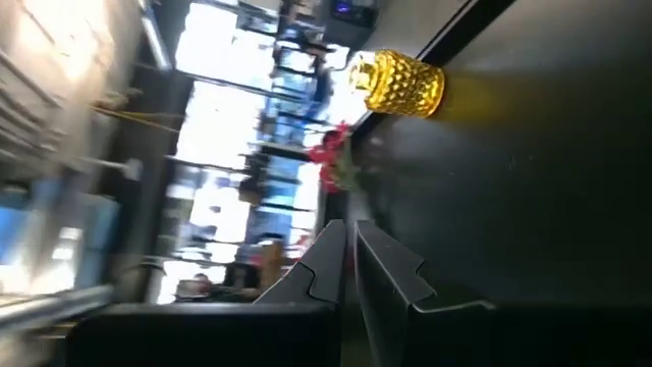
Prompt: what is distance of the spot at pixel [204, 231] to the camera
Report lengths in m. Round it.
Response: Depth: 4.38 meters.

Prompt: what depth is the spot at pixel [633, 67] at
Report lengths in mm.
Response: It's about 188 millimeters away.

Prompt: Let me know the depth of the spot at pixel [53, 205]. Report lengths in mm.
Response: The depth is 3241 millimeters.

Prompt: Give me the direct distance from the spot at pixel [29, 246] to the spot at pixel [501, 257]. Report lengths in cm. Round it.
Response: Looks like 399 centimeters.

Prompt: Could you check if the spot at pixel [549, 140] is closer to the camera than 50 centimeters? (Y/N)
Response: Y.

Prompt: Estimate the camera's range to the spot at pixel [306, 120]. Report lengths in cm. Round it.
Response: Roughly 512 centimeters.

